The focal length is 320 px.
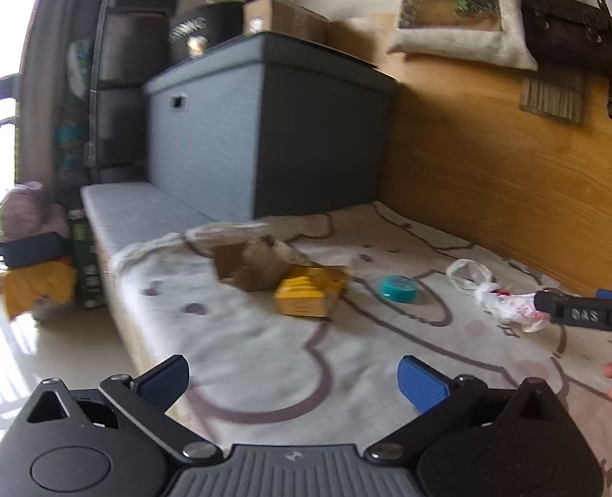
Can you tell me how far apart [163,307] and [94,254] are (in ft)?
3.38

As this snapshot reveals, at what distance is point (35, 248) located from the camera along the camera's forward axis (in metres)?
0.87

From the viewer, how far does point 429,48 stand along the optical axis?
51.8 cm

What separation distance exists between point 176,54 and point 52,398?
1050 mm

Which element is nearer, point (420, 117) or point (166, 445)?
point (166, 445)

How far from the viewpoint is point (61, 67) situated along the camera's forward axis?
3.235ft

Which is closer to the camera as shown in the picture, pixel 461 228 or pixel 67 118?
pixel 461 228

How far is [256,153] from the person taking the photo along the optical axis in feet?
1.64

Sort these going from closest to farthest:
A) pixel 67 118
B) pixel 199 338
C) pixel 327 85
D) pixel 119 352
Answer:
pixel 199 338, pixel 327 85, pixel 119 352, pixel 67 118

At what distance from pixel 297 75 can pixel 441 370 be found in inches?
19.25

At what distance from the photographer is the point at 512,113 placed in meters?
0.49

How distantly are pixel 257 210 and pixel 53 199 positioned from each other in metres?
1.29

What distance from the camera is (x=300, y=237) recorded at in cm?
56.3

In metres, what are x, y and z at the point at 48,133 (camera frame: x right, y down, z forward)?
(-1.209, -0.599, 1.072)

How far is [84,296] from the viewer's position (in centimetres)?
108.8

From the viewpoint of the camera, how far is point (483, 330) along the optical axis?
34.6 centimetres

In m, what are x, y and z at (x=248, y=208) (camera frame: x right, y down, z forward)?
(-0.099, -0.069, 0.539)

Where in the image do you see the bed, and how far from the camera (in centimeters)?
(251, 357), 26.2 centimeters
